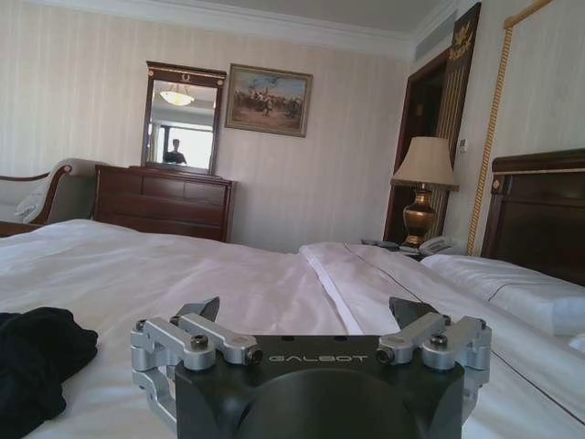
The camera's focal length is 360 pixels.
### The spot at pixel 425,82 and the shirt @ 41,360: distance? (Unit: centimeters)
approx 349.1 cm

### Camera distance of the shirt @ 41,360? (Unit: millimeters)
I'd say 442 mm.

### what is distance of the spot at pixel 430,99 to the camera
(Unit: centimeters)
Maybe 340.3 cm.

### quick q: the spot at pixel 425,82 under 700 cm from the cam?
Yes

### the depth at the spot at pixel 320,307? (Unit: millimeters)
Approximately 887 mm.

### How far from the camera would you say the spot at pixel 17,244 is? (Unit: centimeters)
112.2 cm, roughly.

